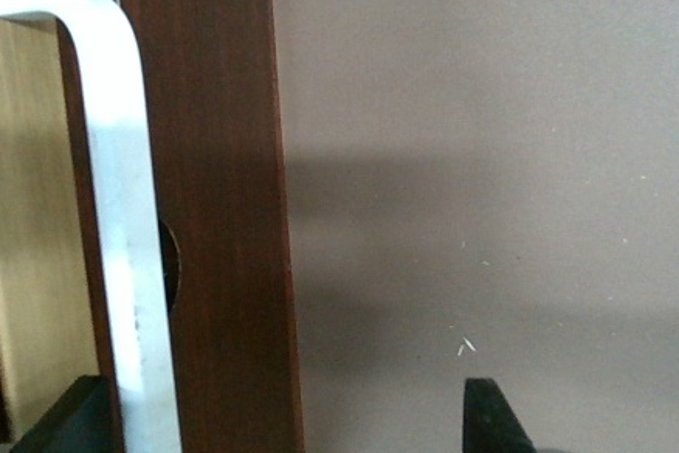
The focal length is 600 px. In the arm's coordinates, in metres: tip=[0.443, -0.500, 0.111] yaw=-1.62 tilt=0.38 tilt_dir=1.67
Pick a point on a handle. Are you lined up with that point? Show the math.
Handle: at (120, 193)
Going straight down, the gripper lands at: (399, 279)
Error right in the image: about -0.022 m
Error up in the image: about 0.064 m
Image right, in the arm's axes = (cos(yaw), sin(yaw)) = (cos(-1.62), sin(-1.62)) = (-0.049, -0.999)
Image up, in the arm's axes = (-sin(yaw), cos(yaw)) = (0.999, -0.049)
Move = error right * image right + error up * image up = -0.022 * (-0.049, -0.999) + 0.064 * (0.999, -0.049) = (0.065, 0.019) m
Target = tip + move = (0.443, -0.500) + (0.065, 0.019) = (0.508, -0.481) m
Length of the move = sqrt(0.065^2 + 0.019^2) = 0.068 m
Lined up (within 0.02 m)? 0.068 >= 0.02, so no
